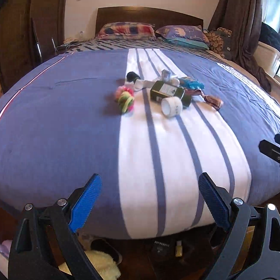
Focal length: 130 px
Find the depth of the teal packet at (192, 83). About 10.3 inches
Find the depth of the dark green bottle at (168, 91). About 9.4 inches
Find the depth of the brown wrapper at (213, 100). About 9.8 inches
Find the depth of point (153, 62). About 18.8 inches
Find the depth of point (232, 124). About 8.6 inches
